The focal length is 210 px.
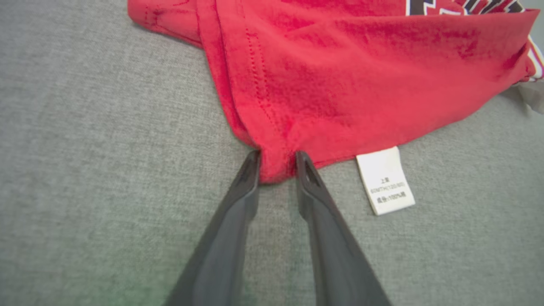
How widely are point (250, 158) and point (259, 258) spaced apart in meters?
0.040

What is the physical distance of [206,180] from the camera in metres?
0.086

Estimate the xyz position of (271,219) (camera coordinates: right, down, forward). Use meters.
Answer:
(-0.001, 0.033, 0.088)

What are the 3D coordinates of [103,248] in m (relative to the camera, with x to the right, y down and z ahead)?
(-0.059, 0.036, 0.067)

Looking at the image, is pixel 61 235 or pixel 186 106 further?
pixel 186 106

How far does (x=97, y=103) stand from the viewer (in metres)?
0.085

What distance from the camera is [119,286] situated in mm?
65

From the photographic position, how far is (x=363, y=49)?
12.9 centimetres

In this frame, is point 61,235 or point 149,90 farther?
point 149,90

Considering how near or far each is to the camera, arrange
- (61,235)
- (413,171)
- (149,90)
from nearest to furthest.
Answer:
1. (61,235)
2. (149,90)
3. (413,171)

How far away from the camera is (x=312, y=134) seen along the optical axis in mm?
106

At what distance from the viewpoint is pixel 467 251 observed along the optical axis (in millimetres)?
107

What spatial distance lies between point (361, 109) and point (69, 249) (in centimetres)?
14.1

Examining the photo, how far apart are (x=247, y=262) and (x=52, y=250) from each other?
6.7cm

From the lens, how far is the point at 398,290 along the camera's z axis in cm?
9.0

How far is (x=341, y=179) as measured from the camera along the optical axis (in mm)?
105

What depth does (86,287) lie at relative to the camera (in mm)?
62

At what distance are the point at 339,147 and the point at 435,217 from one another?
0.067 meters

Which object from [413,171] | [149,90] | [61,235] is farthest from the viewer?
[413,171]

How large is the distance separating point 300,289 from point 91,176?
0.092 metres

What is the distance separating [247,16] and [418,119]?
0.389ft

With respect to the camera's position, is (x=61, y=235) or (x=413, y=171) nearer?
(x=61, y=235)

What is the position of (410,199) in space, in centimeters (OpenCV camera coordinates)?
(7.4, 3.0, 10.9)
